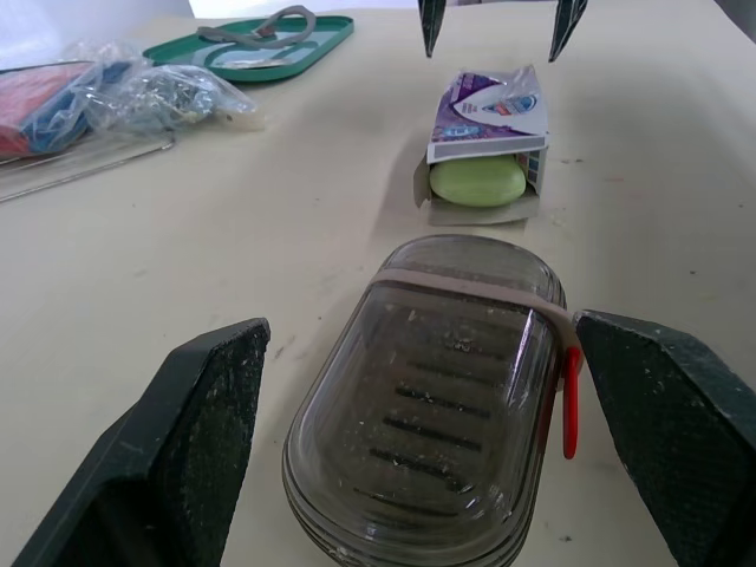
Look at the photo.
- the green soap bar real width: 2.4 cm
- length (the green soap bar): 4.8 cm
- depth at the case: 11.8 cm
- the green soap bar camera distance: 23.1 cm
- measured distance the case to the green soap bar: 14.3 cm
